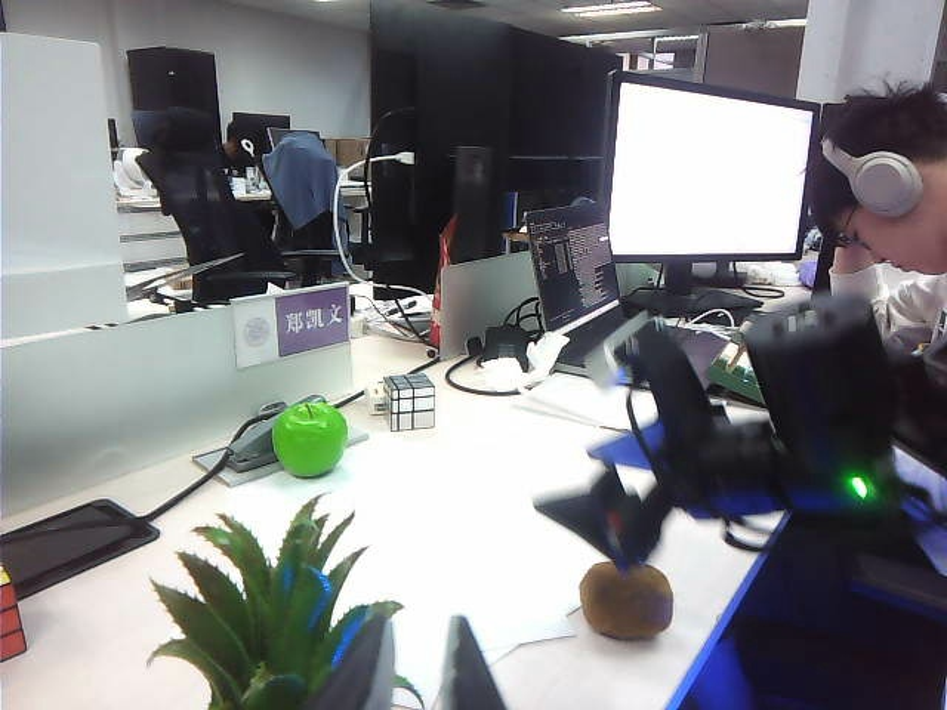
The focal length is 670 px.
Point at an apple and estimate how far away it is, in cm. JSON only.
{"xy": [311, 429], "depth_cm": 71.1}
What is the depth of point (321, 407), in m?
0.745
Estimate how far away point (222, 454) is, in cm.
77.8
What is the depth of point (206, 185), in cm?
243.5
